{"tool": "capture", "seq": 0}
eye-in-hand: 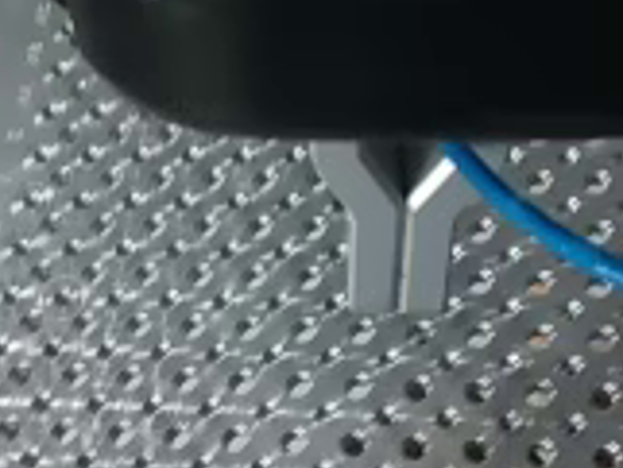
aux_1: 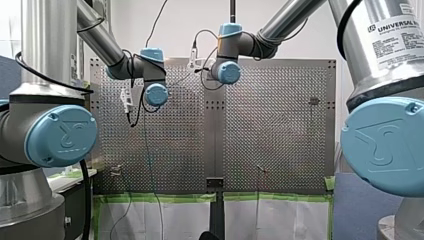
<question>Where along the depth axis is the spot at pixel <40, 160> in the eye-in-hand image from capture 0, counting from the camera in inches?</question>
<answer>Around 18.0 in</answer>
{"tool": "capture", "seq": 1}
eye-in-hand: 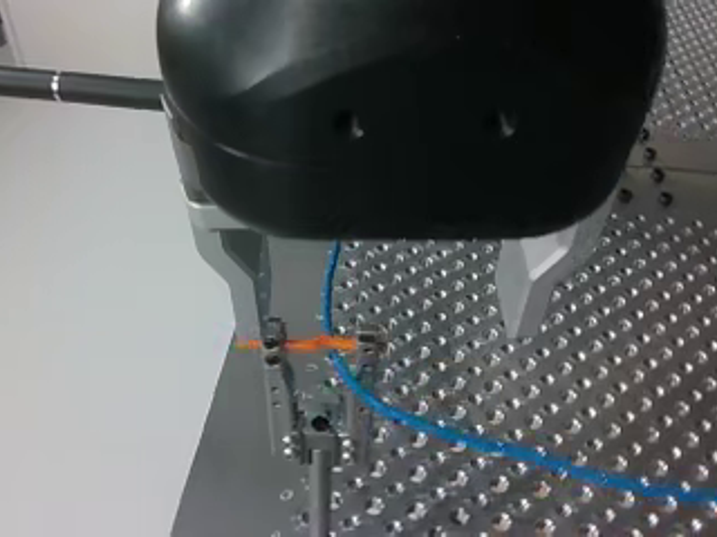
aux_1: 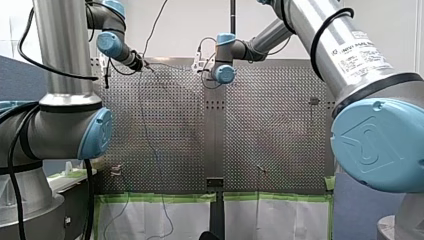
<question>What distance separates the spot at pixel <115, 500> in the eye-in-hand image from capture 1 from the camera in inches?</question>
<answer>Around 38.9 in</answer>
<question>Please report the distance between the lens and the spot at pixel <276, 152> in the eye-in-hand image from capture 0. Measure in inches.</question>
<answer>Around 17.3 in</answer>
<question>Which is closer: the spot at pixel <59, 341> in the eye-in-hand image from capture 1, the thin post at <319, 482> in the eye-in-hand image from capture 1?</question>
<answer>The thin post at <319, 482> in the eye-in-hand image from capture 1</answer>
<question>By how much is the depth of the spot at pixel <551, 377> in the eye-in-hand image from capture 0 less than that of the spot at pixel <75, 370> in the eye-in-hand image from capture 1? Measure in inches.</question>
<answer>31.3 in</answer>
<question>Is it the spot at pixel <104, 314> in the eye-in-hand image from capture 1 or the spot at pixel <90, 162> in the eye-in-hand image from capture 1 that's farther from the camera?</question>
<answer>The spot at pixel <90, 162> in the eye-in-hand image from capture 1</answer>
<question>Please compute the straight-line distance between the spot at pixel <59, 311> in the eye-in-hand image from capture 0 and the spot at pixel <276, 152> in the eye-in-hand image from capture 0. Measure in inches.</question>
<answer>Around 3.9 in</answer>
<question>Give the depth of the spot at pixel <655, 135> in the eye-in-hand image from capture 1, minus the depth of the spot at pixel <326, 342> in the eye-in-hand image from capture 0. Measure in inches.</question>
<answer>7.2 in</answer>
